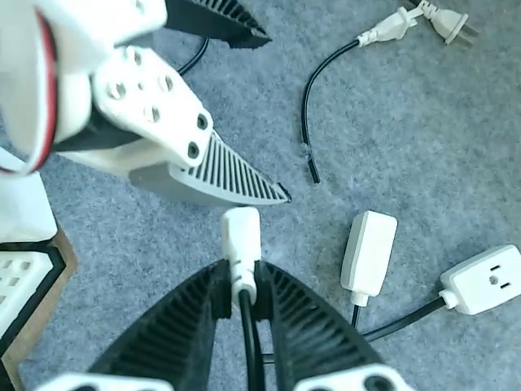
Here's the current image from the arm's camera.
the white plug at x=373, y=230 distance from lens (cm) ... 22.0
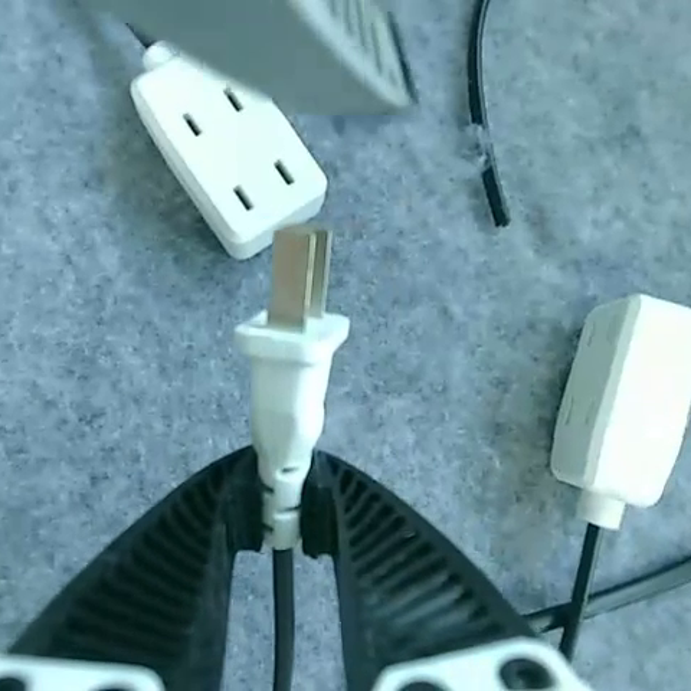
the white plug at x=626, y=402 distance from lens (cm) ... 15.3
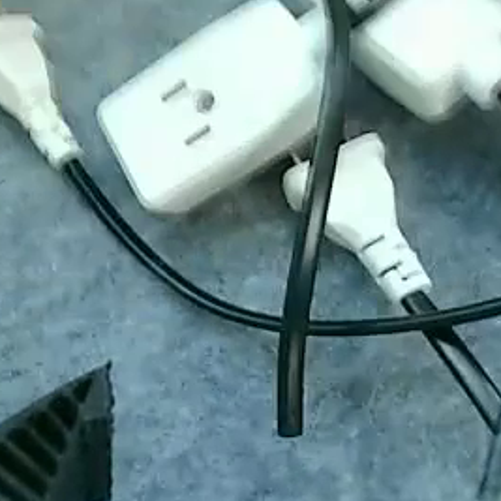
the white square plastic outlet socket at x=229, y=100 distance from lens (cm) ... 22.0
